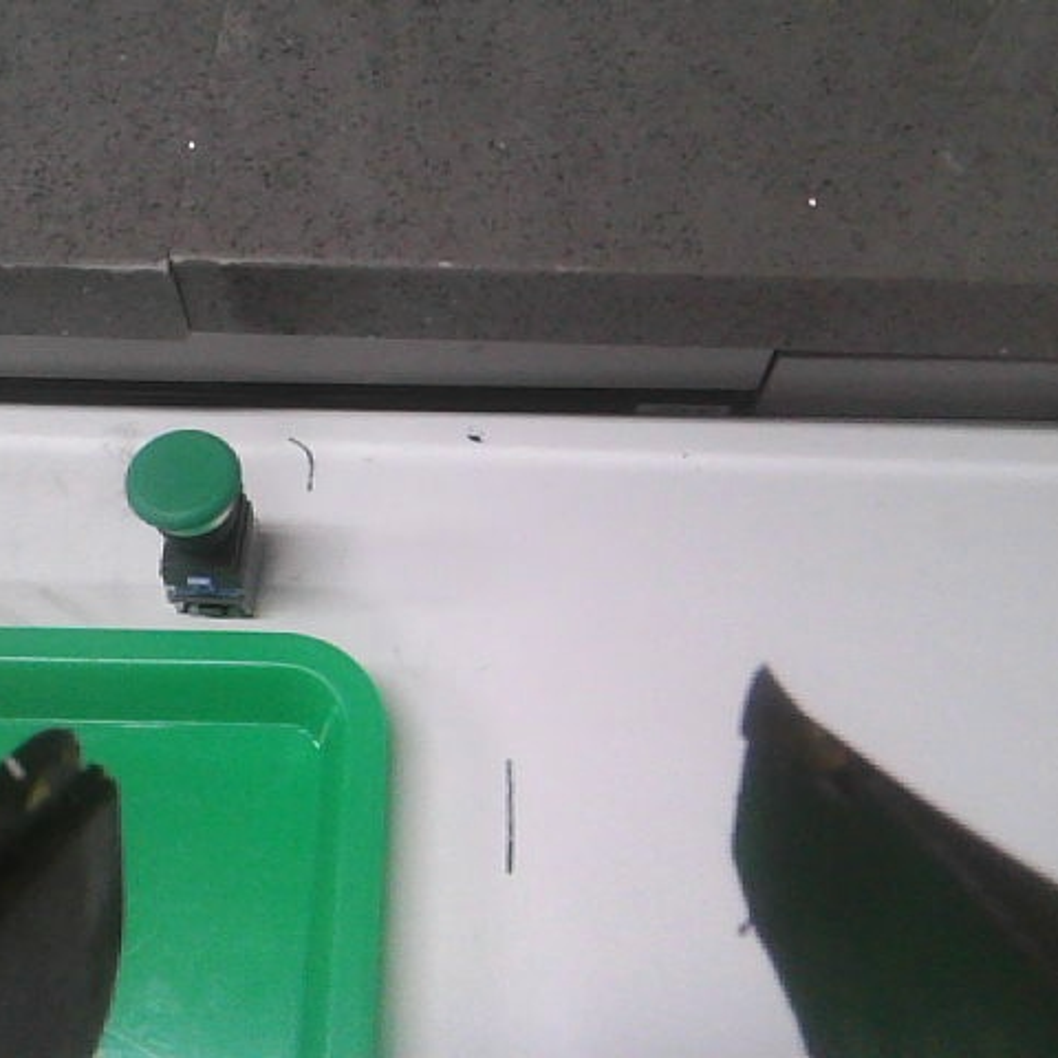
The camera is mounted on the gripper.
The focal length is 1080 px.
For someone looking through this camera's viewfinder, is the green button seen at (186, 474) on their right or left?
left
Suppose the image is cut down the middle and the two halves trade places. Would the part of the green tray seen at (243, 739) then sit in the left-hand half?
no
